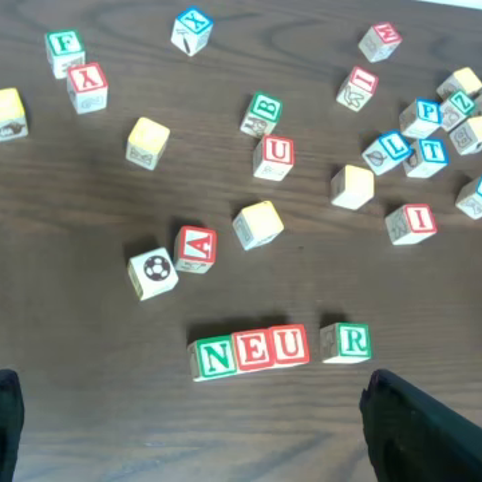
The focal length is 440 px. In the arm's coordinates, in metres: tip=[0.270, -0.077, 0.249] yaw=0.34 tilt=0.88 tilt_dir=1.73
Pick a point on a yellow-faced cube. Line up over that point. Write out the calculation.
Yellow-faced cube: pixel (149, 135)
Where the gripper would land: (109, 418)
Gap right in the image ≈ 0.013 m
Gap up in the image ≈ 0.232 m
Image right, in the arm's axes = (cos(yaw), sin(yaw)) = (cos(0.34), sin(0.34)) = (0.943, 0.333)
Image up, in the arm's axes = (-sin(yaw), cos(yaw)) = (-0.333, 0.943)
Move = gap right · image right + gap up · image up = 0.013 · (0.943, 0.333) + 0.232 · (-0.333, 0.943) = (-0.065, 0.223) m
Target = tip + move = (0.270, -0.077) + (-0.065, 0.223) = (0.205, 0.146) m
Length of the move = √((-0.065)² + 0.223²) = 0.232 m
Lined up before moving (within 0.02 m)? 0.232 ≥ 0.02, so no
